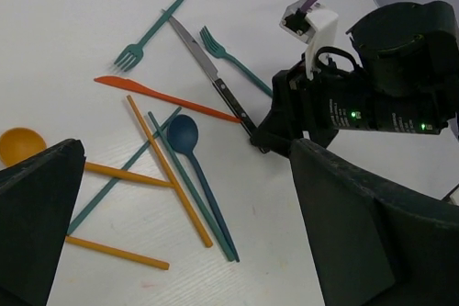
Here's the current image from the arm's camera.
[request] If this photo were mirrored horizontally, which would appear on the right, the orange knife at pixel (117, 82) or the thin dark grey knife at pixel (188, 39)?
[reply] The orange knife.
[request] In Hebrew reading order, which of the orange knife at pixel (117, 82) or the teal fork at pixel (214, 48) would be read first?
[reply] The teal fork.
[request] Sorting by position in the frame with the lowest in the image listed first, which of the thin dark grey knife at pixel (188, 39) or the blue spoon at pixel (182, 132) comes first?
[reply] The blue spoon.
